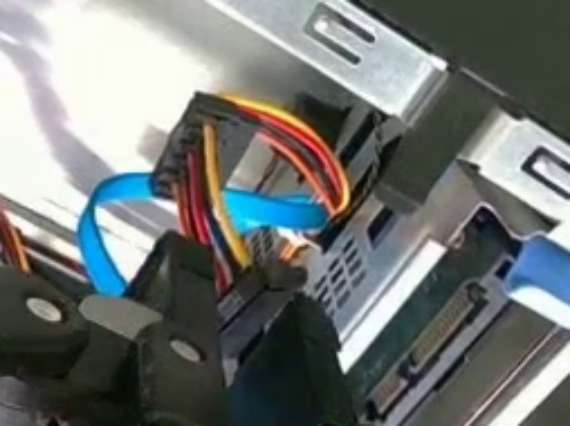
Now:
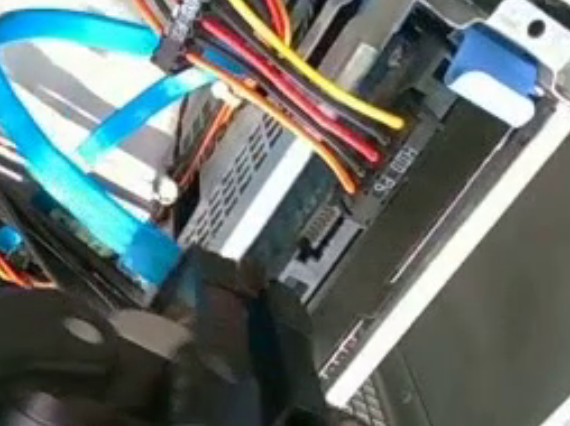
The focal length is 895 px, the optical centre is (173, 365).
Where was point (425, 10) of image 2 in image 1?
[490, 214]
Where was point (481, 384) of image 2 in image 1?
out of view
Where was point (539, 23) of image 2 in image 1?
out of view
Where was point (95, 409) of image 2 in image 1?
moved
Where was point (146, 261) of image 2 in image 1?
out of view
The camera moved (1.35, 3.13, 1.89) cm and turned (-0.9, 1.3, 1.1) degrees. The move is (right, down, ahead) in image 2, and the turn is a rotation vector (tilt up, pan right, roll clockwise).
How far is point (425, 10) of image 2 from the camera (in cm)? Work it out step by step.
In image 1: (490, 214)
Lens distortion: small
With the camera's turn undone = (490, 214) rotated by (0.9, -1.3, -1.1) degrees = (465, 195)
Shift in y = 195 - 10 = 185 px
Pixels from centre = 195 - 365 = -170 px
Depth = (focal length * move down - pixels from centre * move ahead) / shift = (895 * 3.13 - (-170) * 1.89) / 185 = (2801.35 - (-321.3)) / 185 = 3122.65 / 185 = 16.9 cm
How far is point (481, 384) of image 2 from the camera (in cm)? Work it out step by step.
In image 1: out of view, so can't triangulate
Estimated depth ≈ 25.8 cm
